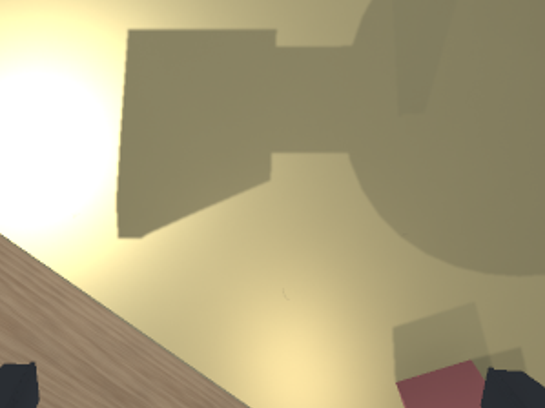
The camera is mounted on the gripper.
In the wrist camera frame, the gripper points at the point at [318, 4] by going up.
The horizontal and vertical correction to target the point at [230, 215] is 0.5 cm to the left and 1.6 cm up.
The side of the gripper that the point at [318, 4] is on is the right.
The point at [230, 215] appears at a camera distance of 15.6 cm.
